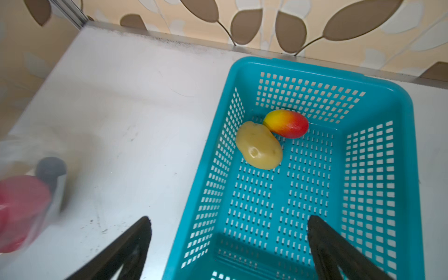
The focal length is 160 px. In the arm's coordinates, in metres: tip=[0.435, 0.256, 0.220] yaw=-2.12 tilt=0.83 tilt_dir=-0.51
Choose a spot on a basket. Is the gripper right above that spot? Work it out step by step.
Basket: at (344, 176)
Where the gripper would land: (234, 208)
Offset right in the image: about 0.199 m
Offset up in the image: about 0.048 m
Image right, in the arm's axes = (cos(yaw), sin(yaw)) = (cos(-2.12), sin(-2.12)) = (-0.522, -0.853)
Image up, in the arm's axes = (-sin(yaw), cos(yaw)) = (0.853, -0.522)
Move = offset right * image right + offset up * image up = 0.199 * (-0.522, -0.853) + 0.048 * (0.853, -0.522) = (-0.063, -0.195) m
Goal = tip + move = (0.435, 0.256) + (-0.063, -0.195) = (0.372, 0.061) m
Distance to move = sqrt((-0.063)^2 + (-0.195)^2) = 0.205 m
Lined up (within 0.02 m)? 0.205 >= 0.02, so no
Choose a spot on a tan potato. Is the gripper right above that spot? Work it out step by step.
Tan potato: at (259, 146)
Where the gripper would land: (234, 208)
Offset right in the image: about 0.046 m
Offset up in the image: about 0.093 m
Image right, in the arm's axes = (cos(yaw), sin(yaw)) = (cos(-2.12), sin(-2.12)) = (-0.522, -0.853)
Image up, in the arm's axes = (-sin(yaw), cos(yaw)) = (0.853, -0.522)
Move = offset right * image right + offset up * image up = 0.046 * (-0.522, -0.853) + 0.093 * (0.853, -0.522) = (0.055, -0.088) m
Goal = tip + move = (0.435, 0.256) + (0.055, -0.088) = (0.490, 0.168) m
Distance to move = sqrt(0.055^2 + (-0.088)^2) = 0.104 m
Lined up (within 0.02 m)? 0.104 >= 0.02, so no
